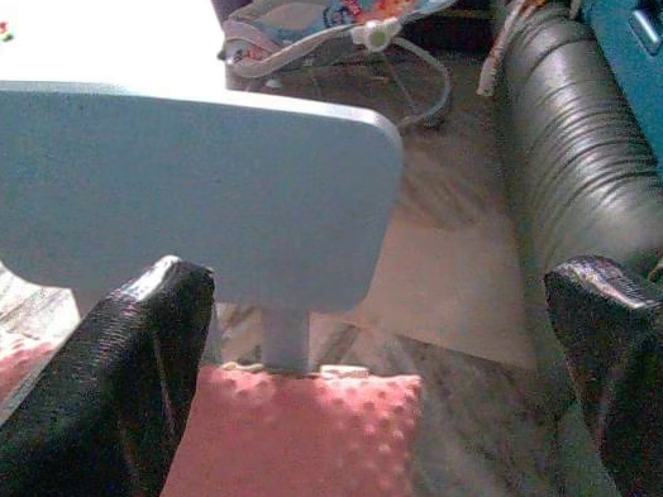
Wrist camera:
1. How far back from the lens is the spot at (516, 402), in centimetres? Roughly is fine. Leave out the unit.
87
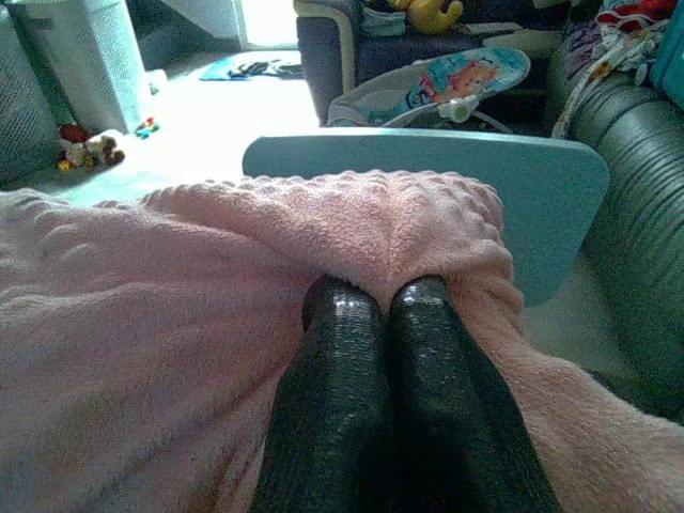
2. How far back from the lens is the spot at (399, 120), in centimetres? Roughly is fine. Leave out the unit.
126
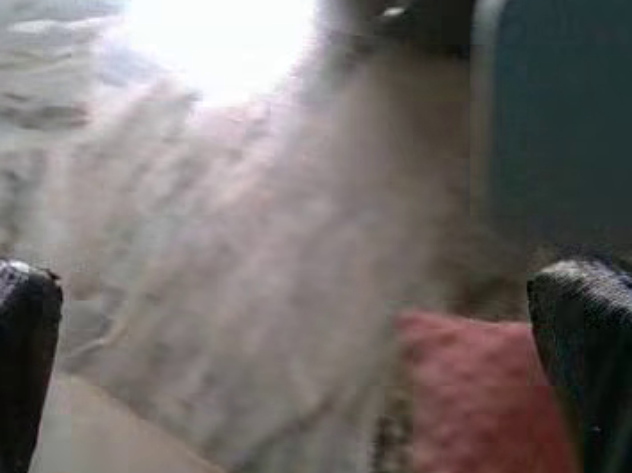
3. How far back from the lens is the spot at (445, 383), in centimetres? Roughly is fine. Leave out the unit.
46
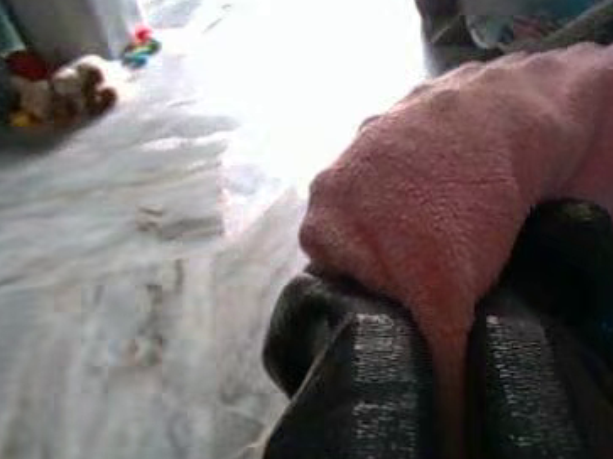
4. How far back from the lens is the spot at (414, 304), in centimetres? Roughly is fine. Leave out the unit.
8
